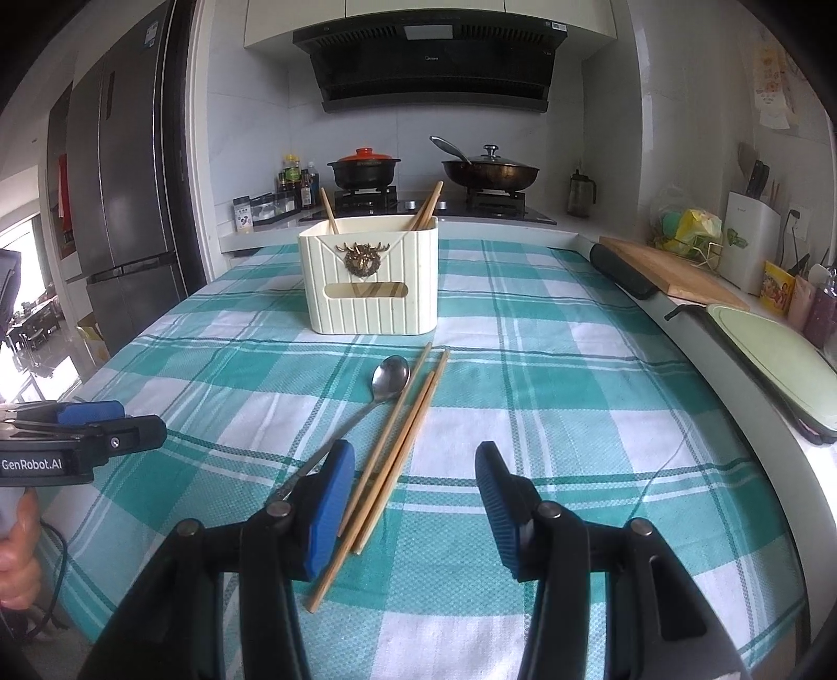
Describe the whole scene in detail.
A table in a kitchen is covered with a teal and white plaid cloth, on which a metal spoon and some chopsticks lie in front of a cream holder with more chopsticks in it. Behind the table, a stove with two pans sits under a black range hood, with a dark refrigerator to the left and a counter with cutting boards to the right. Dark gripper jaws with blue pads reach in from the bottom, and part of another gripper held by a hand shows at the left.
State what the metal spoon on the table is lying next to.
The metal spoon is lying next to wooden chopsticks on the plaid tablecloth.
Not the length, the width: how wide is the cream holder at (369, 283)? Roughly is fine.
15 centimeters wide.
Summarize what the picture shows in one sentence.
The picture shows a gripper's view of a kitchen table with a plaid cloth, a spoon, chopsticks and a cream utensil holder, with a stove in the background.
